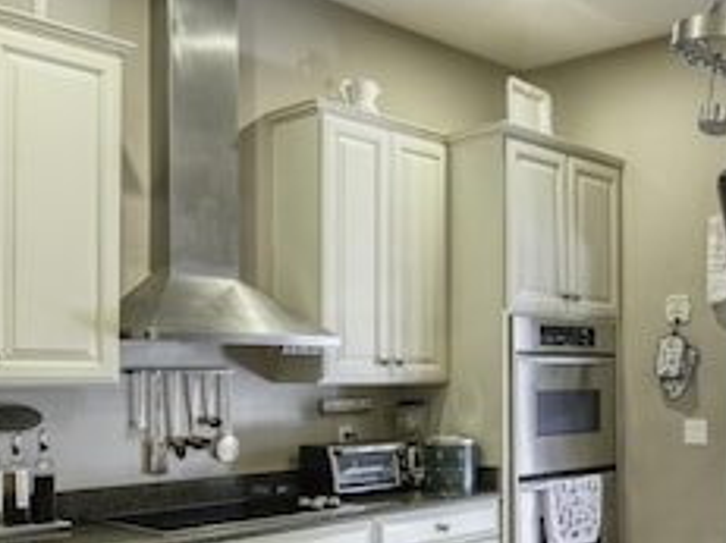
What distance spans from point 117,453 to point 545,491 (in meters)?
1.70

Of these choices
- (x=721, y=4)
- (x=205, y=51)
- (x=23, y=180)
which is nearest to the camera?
(x=721, y=4)

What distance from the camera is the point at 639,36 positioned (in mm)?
4505

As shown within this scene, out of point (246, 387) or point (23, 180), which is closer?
point (23, 180)

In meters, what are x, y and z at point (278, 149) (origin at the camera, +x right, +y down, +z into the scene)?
(-0.30, -0.47, 4.04)

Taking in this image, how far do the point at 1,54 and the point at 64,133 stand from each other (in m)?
0.26

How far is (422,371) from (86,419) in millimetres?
1305

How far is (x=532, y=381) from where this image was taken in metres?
4.10

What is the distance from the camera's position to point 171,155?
12.1 ft

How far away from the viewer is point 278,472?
400 centimetres

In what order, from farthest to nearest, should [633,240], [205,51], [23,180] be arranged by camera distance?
[633,240] > [205,51] > [23,180]

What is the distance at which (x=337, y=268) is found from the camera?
3.89m

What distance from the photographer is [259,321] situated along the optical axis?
11.5 feet

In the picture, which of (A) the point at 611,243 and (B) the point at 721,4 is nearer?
(B) the point at 721,4

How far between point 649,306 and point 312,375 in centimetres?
163

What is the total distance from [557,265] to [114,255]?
1.87m

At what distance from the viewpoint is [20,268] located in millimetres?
3148

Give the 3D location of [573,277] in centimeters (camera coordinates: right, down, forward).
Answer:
(97, 3, 434)

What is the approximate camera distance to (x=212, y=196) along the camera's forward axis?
147 inches

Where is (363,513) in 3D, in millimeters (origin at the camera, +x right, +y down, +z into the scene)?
(12, 873, 3498)

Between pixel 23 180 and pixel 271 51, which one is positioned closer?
pixel 23 180

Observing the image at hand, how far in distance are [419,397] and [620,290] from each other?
1.11 meters

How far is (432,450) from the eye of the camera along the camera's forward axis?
402 centimetres
